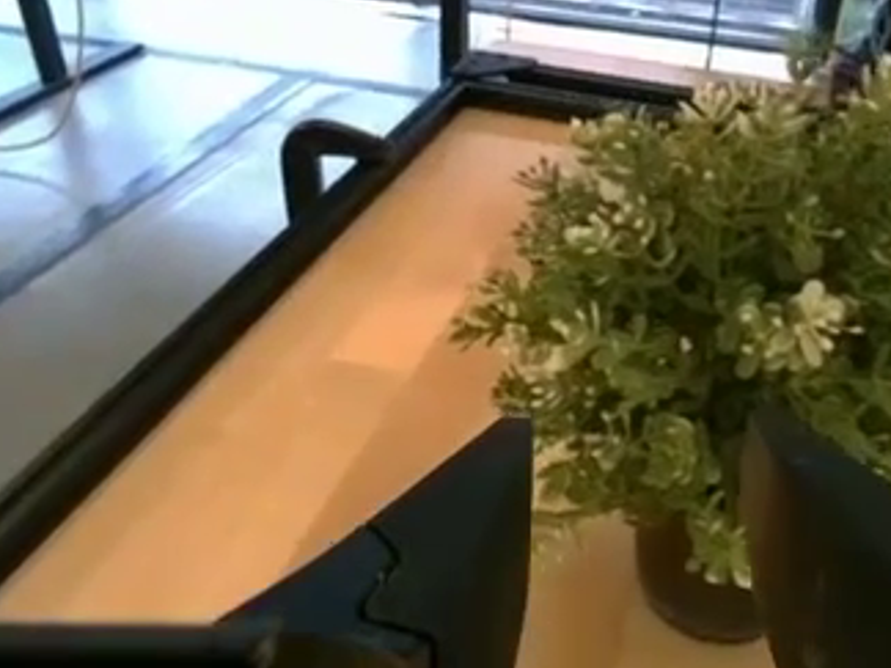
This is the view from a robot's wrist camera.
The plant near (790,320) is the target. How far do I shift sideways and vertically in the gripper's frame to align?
Right 4.5 centimetres / down 2.3 centimetres.
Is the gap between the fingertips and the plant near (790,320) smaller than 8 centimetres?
No.
